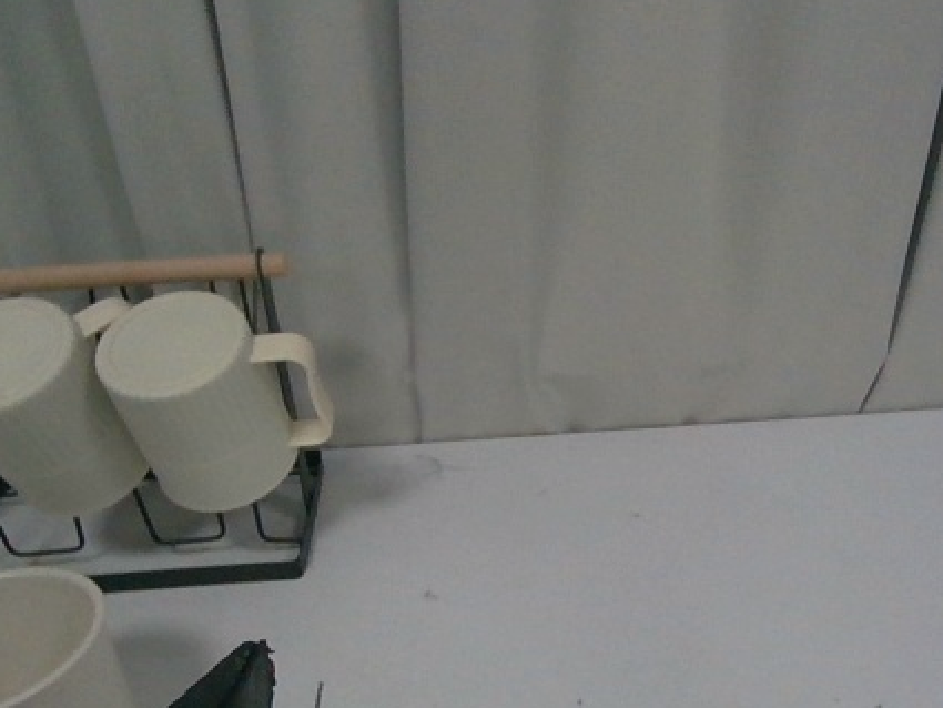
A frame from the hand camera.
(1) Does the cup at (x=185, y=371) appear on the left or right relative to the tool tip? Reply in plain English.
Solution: Should be left.
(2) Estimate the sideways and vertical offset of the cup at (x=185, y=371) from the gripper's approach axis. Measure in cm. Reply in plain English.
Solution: The gripper should go 17.3 cm to the left and 11.2 cm down.
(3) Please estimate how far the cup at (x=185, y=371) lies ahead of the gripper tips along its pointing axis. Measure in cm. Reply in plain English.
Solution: About 31.1 cm, forward only.
